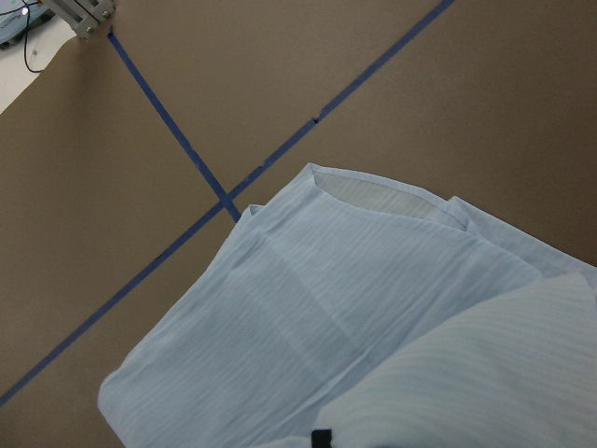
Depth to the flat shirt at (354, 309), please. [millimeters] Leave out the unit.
370
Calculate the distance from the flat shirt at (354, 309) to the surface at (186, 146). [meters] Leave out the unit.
0.276
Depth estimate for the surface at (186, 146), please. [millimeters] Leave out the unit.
502
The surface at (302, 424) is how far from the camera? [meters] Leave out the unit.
0.356
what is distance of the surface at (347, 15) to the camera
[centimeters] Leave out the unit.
47.1
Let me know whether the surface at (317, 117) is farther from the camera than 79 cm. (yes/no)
No.
